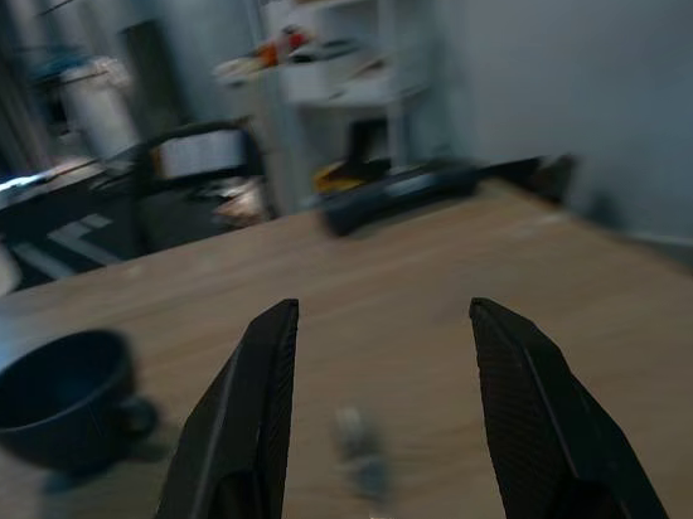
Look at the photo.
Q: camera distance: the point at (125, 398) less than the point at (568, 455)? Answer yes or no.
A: No.
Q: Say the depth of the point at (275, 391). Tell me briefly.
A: The depth at the point at (275, 391) is 77 mm.
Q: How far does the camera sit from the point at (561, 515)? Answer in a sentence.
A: Looking through the camera, the point at (561, 515) is about 71 mm away.
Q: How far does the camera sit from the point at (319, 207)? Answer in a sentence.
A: The estimated depth of the point at (319, 207) from the camera is 653 mm.
